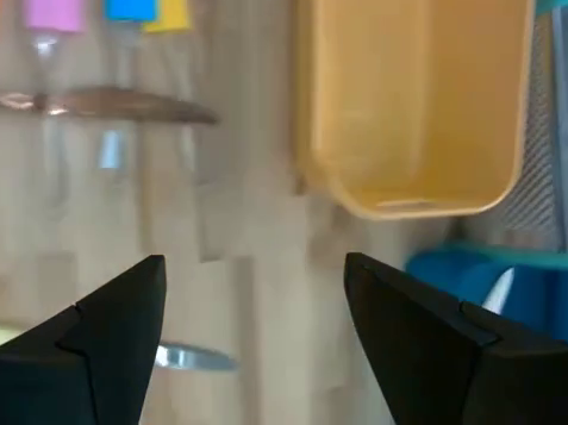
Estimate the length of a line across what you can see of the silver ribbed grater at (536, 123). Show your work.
True span ≈ 15.8 cm
Edge pixels: (536, 23), (536, 249)
Span in the image = 249 − 23 = 226 px
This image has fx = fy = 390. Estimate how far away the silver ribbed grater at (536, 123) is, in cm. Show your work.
Distance = focal length × true span / span in the image = 390 × 15.8 / 226 = 27.3 cm
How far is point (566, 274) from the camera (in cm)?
37.0
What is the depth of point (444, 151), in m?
0.306
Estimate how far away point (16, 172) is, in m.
0.253
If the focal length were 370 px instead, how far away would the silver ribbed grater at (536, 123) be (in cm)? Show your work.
Distance = focal length × true span / span in the image = 370 × 15.8 / 226 = 25.9 cm
